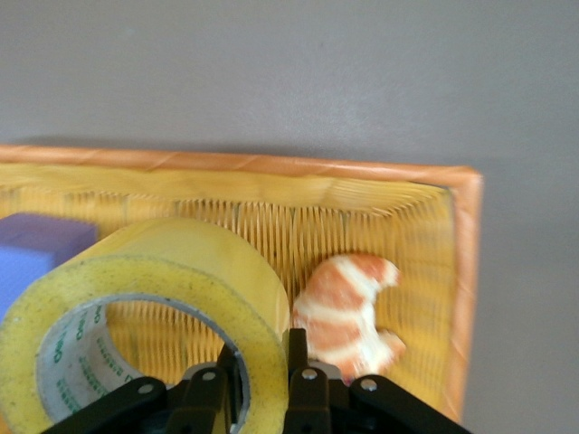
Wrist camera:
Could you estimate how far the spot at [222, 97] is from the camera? 26.1 centimetres
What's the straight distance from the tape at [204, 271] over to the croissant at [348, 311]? 14.9 centimetres
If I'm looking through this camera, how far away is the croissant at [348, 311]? 24.5 centimetres
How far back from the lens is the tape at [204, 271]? 12.2 centimetres
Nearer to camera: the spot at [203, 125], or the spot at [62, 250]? the spot at [62, 250]
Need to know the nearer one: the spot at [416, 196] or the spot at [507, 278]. the spot at [416, 196]
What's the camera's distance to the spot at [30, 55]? 25.4 centimetres
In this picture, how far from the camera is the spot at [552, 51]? 25.5 centimetres
